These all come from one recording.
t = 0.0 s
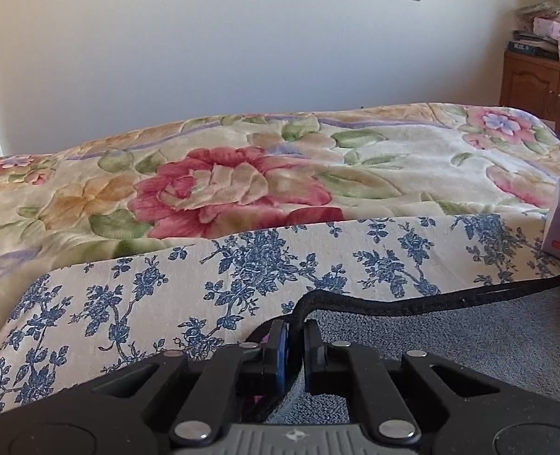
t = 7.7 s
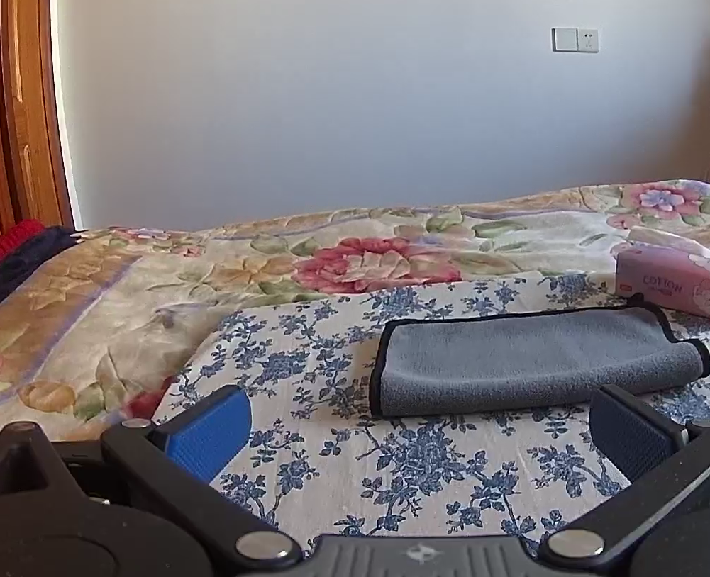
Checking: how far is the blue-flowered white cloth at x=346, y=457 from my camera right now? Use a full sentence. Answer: Seen from the camera, the blue-flowered white cloth at x=346, y=457 lies at a depth of 36.5 cm.
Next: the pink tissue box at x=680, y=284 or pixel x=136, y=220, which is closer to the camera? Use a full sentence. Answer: Of the pink tissue box at x=680, y=284 and pixel x=136, y=220, nearest the camera position is the pink tissue box at x=680, y=284.
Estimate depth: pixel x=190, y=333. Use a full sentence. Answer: In this image, the depth of pixel x=190, y=333 is roughly 64.4 cm.
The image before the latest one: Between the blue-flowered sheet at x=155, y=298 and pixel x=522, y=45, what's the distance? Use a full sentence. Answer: A straight line from the blue-flowered sheet at x=155, y=298 to pixel x=522, y=45 would be 171.5 cm long.
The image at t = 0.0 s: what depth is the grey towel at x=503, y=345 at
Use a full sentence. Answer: The depth of the grey towel at x=503, y=345 is 16.7 cm.
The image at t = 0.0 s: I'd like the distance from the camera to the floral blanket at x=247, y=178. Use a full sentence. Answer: From the lens, the floral blanket at x=247, y=178 is about 45.1 cm away.
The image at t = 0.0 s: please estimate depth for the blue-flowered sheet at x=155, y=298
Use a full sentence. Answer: From the look of it, the blue-flowered sheet at x=155, y=298 is 23.5 cm from the camera.
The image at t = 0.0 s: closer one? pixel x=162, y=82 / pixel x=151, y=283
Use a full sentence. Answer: Of pixel x=162, y=82 and pixel x=151, y=283, nearest the camera position is pixel x=151, y=283.
